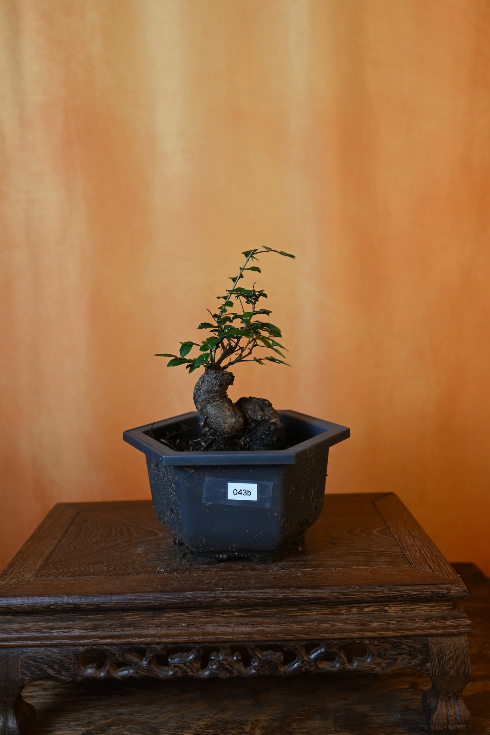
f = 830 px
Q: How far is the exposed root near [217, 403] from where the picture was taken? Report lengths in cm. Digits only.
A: 57.1
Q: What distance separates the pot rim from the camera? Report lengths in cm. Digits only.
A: 52.9
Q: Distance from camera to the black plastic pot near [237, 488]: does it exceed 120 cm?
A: nope
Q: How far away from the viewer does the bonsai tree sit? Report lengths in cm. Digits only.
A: 58.4
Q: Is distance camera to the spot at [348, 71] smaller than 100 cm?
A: yep
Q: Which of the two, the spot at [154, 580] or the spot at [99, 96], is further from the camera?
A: spot at [99, 96]
